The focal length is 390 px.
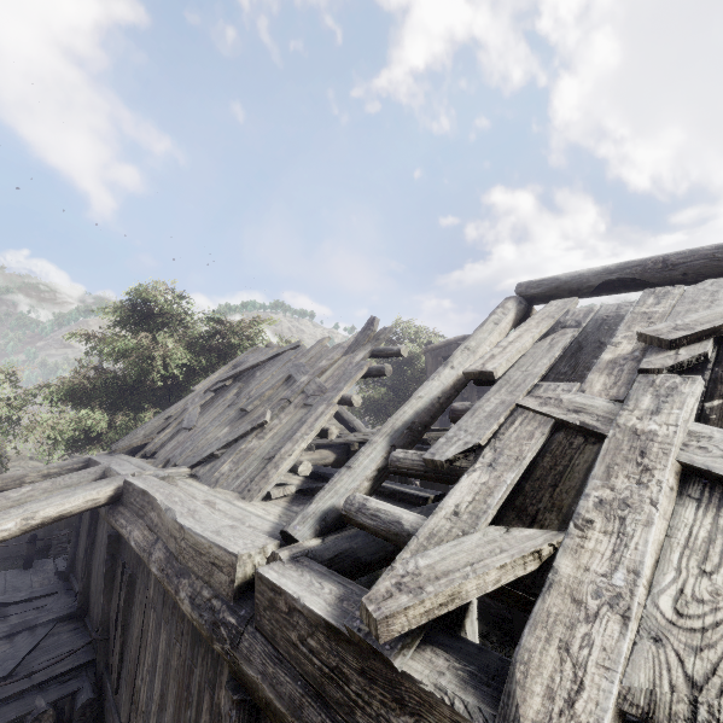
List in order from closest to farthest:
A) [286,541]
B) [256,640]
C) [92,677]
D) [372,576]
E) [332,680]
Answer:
[332,680] → [256,640] → [286,541] → [92,677] → [372,576]

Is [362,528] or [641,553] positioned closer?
[641,553]

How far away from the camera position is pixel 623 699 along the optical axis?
1.34 m

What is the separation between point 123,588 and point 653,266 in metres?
8.55

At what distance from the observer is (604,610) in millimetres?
1589

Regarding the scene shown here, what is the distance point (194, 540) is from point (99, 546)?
5.12 m

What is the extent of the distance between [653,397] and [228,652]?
3.63 meters

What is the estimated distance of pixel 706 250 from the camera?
14.7ft

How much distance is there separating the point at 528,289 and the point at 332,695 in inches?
233

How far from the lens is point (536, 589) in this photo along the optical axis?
71.6 inches

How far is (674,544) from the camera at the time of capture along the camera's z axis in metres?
1.73

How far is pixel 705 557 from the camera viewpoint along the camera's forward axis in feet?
5.36

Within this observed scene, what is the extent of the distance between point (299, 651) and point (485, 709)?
132cm

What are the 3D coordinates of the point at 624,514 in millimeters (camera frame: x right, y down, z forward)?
(1320, 769, 1915)

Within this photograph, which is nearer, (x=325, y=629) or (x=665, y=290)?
(x=325, y=629)

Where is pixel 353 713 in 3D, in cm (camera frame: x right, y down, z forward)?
(-4, 181, 202)

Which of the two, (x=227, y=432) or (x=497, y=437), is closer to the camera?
(x=497, y=437)

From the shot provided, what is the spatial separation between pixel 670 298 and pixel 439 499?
3543 millimetres

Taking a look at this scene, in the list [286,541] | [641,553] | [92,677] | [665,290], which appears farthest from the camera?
[92,677]

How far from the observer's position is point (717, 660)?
4.32 ft

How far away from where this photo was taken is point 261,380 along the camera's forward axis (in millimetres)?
9685

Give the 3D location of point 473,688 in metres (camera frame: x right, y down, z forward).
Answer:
(0.48, 1.39, 1.66)

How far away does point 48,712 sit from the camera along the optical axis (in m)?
5.79
